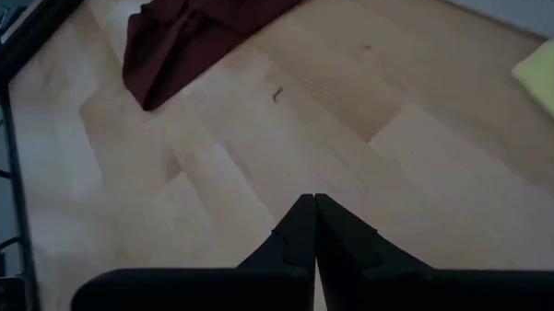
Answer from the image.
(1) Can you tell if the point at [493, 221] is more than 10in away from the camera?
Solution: nope
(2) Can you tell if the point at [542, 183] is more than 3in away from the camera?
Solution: yep
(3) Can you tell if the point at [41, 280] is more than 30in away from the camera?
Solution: nope
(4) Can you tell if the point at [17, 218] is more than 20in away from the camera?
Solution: nope
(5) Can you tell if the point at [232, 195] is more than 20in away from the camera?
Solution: nope
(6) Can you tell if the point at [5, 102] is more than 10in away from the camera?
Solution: yep
